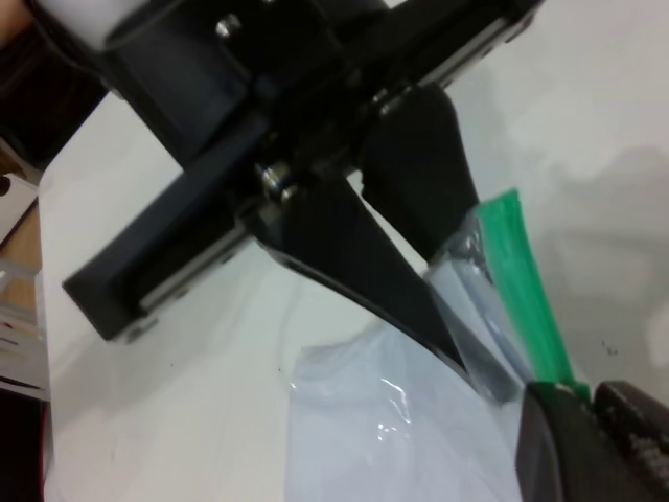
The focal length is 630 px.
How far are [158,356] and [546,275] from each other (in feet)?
0.84

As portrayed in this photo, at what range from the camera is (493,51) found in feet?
1.08

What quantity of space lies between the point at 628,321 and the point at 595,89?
0.11m

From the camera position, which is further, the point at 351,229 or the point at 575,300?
the point at 575,300

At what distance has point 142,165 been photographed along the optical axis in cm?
54.4

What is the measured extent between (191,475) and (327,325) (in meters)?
0.11

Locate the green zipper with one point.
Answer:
(521,277)

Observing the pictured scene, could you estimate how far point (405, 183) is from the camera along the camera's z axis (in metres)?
0.16

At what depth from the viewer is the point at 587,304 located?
0.24 m

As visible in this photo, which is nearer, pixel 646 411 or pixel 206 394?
pixel 646 411

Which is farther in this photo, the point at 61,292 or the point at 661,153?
the point at 61,292

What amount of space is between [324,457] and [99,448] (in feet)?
0.63

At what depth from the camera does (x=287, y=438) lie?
0.31 metres

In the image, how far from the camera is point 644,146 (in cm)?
25.6

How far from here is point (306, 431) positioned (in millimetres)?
305

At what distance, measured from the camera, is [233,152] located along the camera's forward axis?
5.32 inches

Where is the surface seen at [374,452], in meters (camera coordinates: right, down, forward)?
(0.020, 0.084, 0.275)

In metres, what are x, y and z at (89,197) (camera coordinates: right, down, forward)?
(-0.219, -0.054, 0.586)
